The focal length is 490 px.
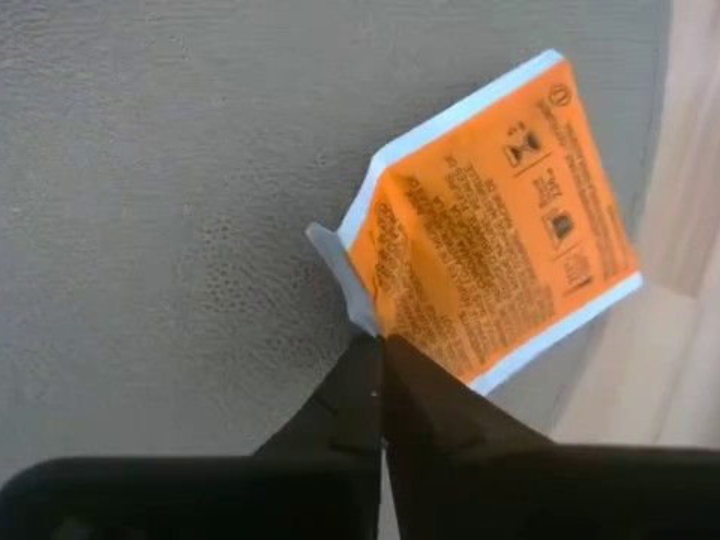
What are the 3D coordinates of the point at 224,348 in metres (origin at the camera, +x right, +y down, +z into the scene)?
(-0.030, 0.017, 0.104)

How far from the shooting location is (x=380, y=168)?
0.101 m

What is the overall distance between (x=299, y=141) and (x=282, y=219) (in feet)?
0.056

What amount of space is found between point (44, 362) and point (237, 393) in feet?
0.130

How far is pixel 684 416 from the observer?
0.141m

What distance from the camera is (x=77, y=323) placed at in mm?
96

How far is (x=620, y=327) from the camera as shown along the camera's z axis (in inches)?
5.19

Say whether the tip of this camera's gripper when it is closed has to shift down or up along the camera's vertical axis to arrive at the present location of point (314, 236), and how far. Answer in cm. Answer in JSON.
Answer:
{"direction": "up", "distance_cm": 2.7}

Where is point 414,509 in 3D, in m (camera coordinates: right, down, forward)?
(0.008, 0.037, 0.076)

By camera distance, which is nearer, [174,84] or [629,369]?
[174,84]

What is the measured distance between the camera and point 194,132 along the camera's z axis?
0.322ft

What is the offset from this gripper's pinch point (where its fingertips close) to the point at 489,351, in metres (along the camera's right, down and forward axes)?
(0.026, 0.000, 0.006)

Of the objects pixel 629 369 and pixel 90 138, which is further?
pixel 629 369

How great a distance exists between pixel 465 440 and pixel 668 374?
4.09 inches

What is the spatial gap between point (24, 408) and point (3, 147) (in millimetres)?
52

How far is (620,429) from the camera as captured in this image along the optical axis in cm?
13.5

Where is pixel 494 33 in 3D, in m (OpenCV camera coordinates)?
(0.031, -0.054, 0.113)

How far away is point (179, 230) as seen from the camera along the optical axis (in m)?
0.099

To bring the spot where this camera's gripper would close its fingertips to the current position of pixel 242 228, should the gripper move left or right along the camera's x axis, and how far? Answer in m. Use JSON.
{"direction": "left", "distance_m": 0.030}

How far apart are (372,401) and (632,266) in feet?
0.273

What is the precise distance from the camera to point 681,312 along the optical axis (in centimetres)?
13.6

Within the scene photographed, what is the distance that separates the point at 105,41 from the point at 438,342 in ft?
0.305

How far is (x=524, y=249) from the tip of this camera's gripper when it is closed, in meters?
0.040

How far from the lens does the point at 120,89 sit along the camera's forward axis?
0.094m

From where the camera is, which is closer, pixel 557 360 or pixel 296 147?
pixel 296 147
